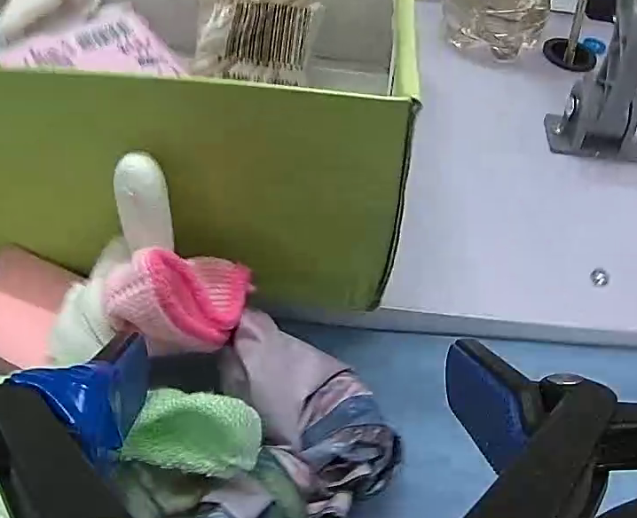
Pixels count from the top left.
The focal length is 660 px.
- If you measured straight from the point at (282,14) to the point at (525,169) with a ruler, what would you get? I need it in cm.
- Roughly 12.4 cm.
- the point at (525,169) or the point at (609,309) nearer to camera
- The point at (609,309).
- The point at (609,309) from the point at (309,303), distance? I need it in cm.
- Roughly 11.2 cm.
- Tell me which of the point at (515,492) and the point at (309,303) sits nearer to the lens.
- The point at (515,492).
- Please tell me the depth of the point at (618,96) as seen from the camera. I need it in cm.
- Roughly 25.6 cm.
